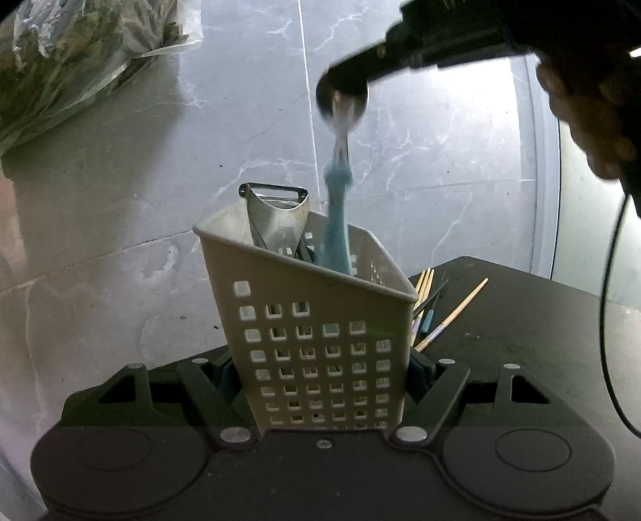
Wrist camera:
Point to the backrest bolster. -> I can't find the backrest bolster in this picture.
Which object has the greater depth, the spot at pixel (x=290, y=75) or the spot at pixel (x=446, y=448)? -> The spot at pixel (x=290, y=75) is farther.
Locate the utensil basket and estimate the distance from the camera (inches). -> (x=308, y=320), 3.9 inches
